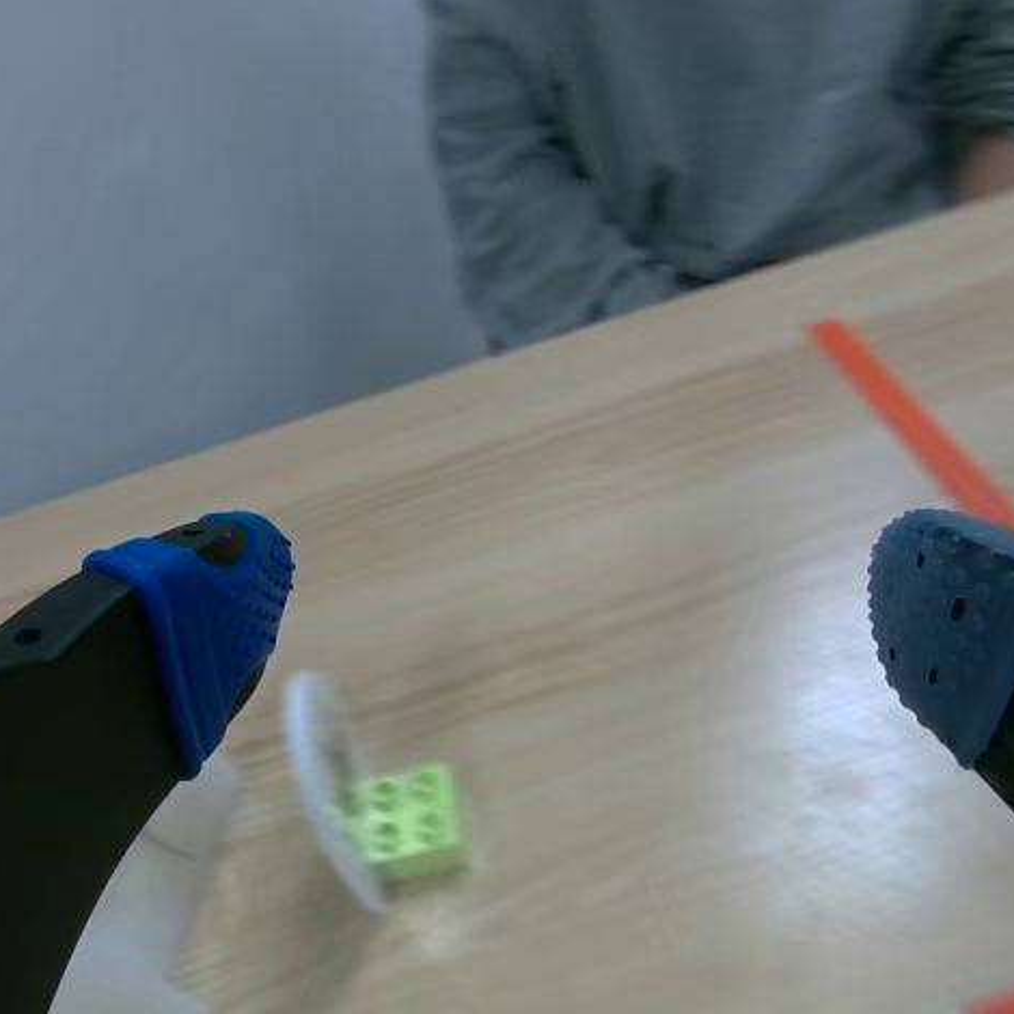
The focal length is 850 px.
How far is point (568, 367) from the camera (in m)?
0.494
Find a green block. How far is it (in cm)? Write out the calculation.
Position in the image: (408, 825)
Edge pixels: (399, 776), (419, 877)
Apparent size = √((419 − 399)² + (877 − 776)²) = 103 px
Physical size ≈ 3.6 cm
Depth = focal length × physical size / apparent size = 850 × 3.6 / 103 = 29.7 cm
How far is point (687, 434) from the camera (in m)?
0.434
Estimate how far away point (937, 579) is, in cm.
10.1
